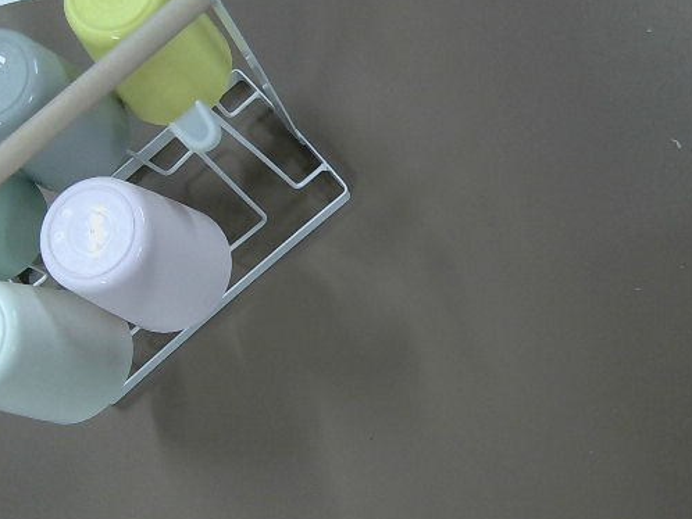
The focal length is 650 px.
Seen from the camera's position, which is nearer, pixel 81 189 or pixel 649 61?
pixel 81 189

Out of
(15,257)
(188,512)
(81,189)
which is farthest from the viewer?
(188,512)

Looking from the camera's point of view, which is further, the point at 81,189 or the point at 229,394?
the point at 229,394

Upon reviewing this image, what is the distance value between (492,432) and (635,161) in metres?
0.21

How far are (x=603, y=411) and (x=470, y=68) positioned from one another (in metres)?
0.26

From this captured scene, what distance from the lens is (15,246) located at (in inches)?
14.99

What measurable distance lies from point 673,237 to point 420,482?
0.756ft

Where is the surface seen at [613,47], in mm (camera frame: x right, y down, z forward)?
(189, -150, 458)

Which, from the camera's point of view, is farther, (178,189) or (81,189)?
(178,189)

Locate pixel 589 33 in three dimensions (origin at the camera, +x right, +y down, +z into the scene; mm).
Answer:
(174, -161, 463)

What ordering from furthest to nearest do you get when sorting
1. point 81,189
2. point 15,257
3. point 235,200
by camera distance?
1. point 235,200
2. point 15,257
3. point 81,189

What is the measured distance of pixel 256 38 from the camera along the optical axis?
505mm

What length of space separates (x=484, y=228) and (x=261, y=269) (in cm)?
15.7

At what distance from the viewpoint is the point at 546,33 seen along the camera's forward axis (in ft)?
1.54

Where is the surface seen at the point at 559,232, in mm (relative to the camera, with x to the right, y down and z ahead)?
(144, -18, 433)

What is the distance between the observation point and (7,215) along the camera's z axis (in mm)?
372

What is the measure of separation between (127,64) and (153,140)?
0.567 feet

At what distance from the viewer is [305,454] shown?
16.69 inches

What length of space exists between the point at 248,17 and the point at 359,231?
0.20 meters

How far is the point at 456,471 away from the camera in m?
0.41

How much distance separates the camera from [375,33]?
19.29 inches

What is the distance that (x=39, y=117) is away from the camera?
12.33 inches

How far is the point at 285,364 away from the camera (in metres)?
0.44
